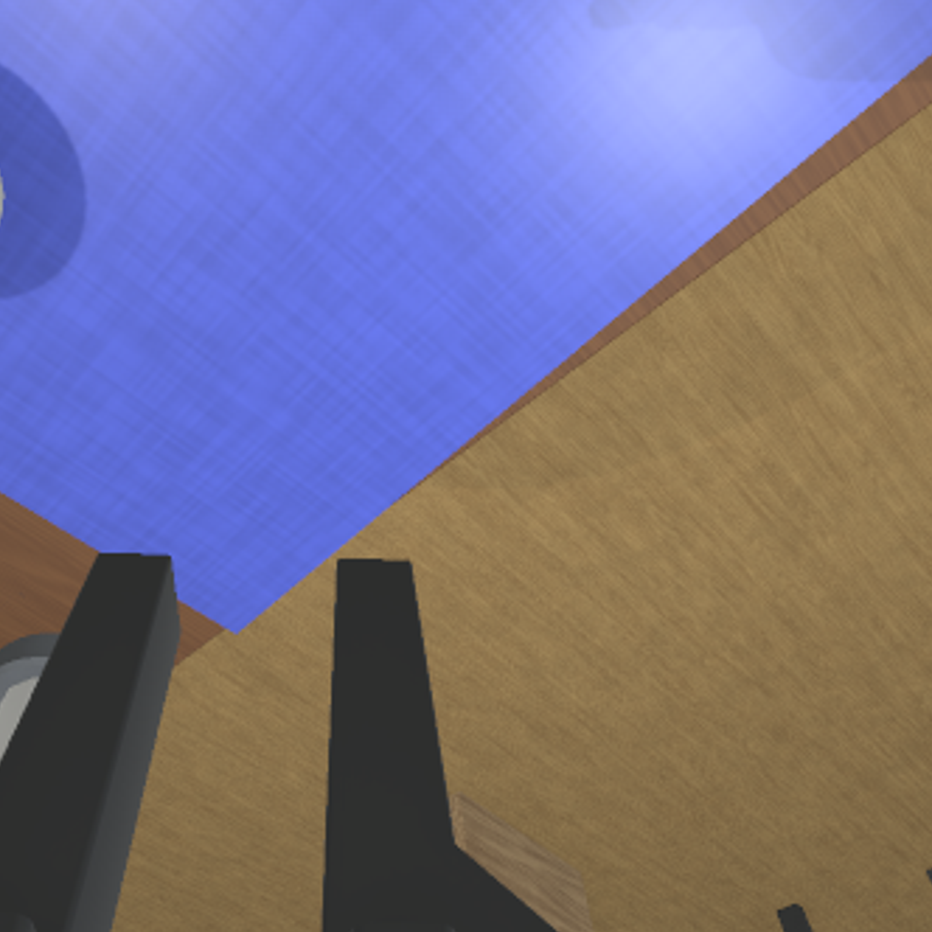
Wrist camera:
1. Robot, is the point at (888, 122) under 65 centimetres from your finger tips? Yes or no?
Yes.
